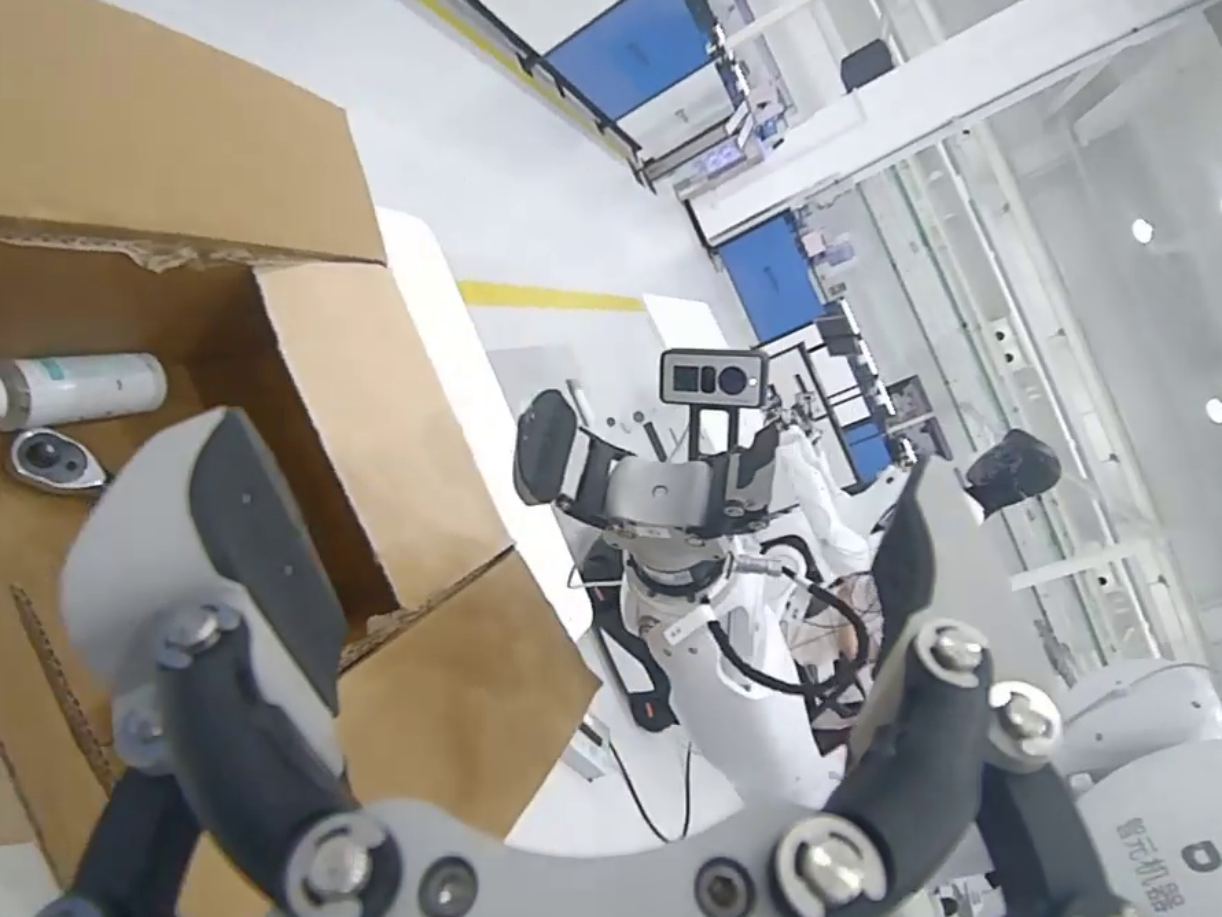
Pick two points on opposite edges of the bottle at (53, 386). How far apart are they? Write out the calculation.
True span ≈ 3.9 cm
Edge pixels: (49, 357), (59, 426)
Span in pixels = √((59 − 49)² + (426 − 357)²) = 70 px
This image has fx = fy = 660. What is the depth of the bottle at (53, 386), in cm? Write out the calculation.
Depth = focal length × true span ÷ span in pixels = 660 × 3.9 ÷ 70 = 36.8 cm
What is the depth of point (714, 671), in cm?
44.1
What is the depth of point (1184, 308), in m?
5.22
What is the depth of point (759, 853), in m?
0.06
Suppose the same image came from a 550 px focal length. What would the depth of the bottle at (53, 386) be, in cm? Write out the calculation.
Depth = focal length × true span ÷ span in pixels = 550 × 3.9 ÷ 70 = 30.6 cm
